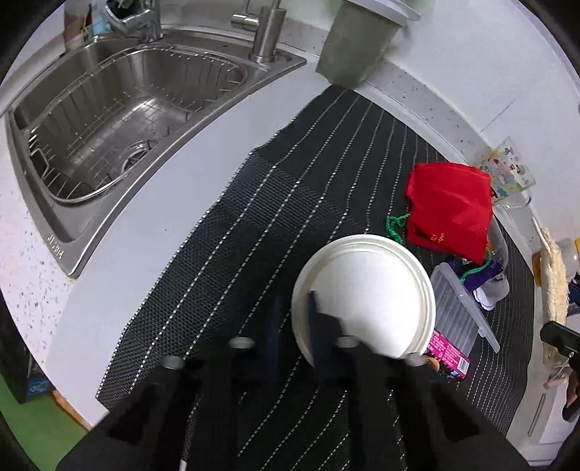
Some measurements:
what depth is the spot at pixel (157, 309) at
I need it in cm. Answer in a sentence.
The spot at pixel (157, 309) has a depth from the camera of 11.3 centimeters.
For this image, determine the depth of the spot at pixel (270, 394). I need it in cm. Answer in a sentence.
Measured from the camera, the spot at pixel (270, 394) is 11.3 centimeters away.
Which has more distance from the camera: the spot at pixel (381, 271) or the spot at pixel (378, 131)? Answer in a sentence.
Looking at the spot at pixel (378, 131) and the spot at pixel (381, 271), the one further back is the spot at pixel (378, 131).
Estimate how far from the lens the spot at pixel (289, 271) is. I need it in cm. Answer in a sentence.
The distance between the lens and the spot at pixel (289, 271) is 14.4 centimeters.
